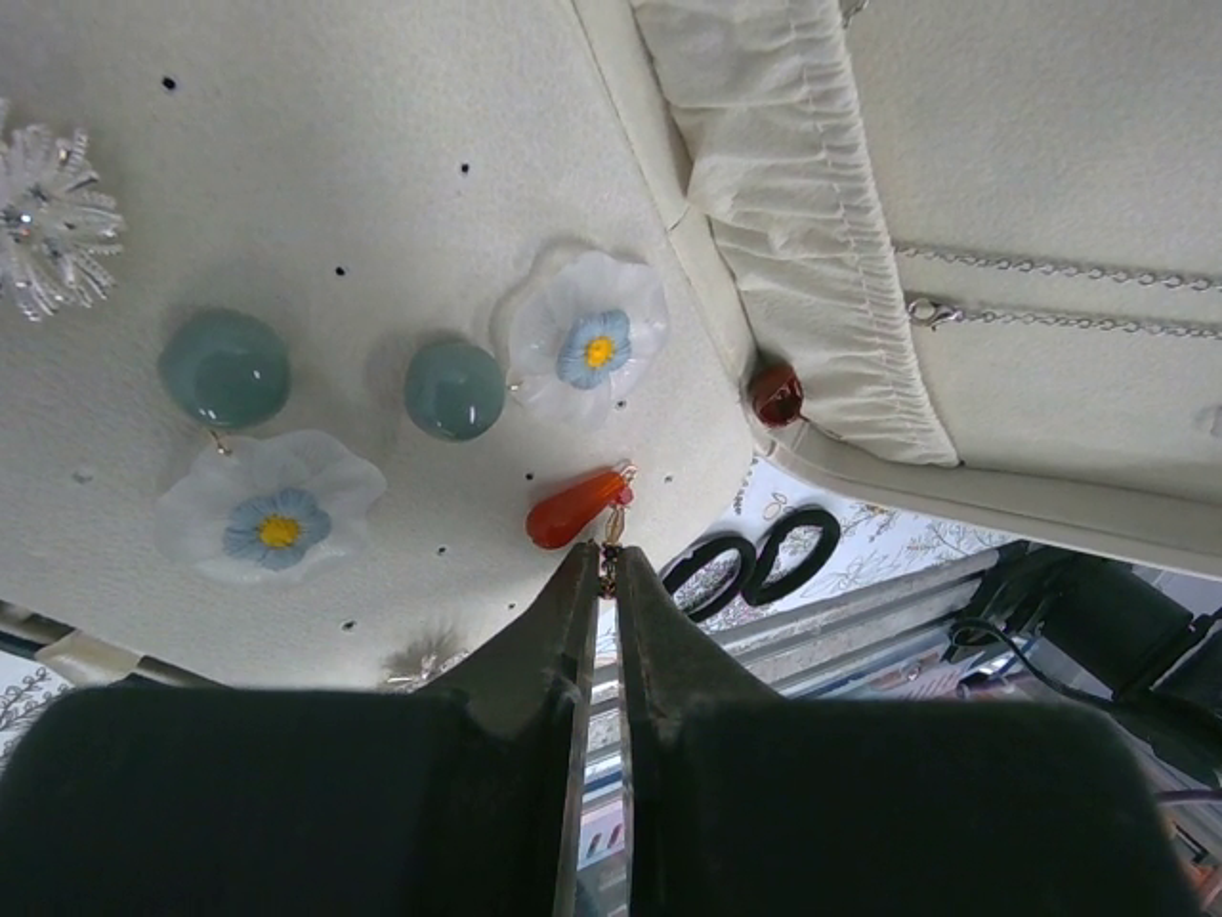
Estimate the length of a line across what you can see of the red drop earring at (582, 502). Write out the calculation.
True span: about 2.1 cm
Opposite edges: (529, 538), (623, 476)
Span in pixels = sqrt((623 - 529)^2 + (538 - 476)^2) = 113 px
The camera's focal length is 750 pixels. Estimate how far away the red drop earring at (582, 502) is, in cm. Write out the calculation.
Depth = focal length * true span / span in pixels = 750 * 2.1 / 113 = 13.9 cm
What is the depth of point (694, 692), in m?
0.08
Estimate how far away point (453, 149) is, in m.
0.09
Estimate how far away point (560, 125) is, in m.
0.10
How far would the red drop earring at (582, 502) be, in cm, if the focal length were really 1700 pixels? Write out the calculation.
Depth = focal length * true span / span in pixels = 1700 * 2.1 / 113 = 31.6 cm
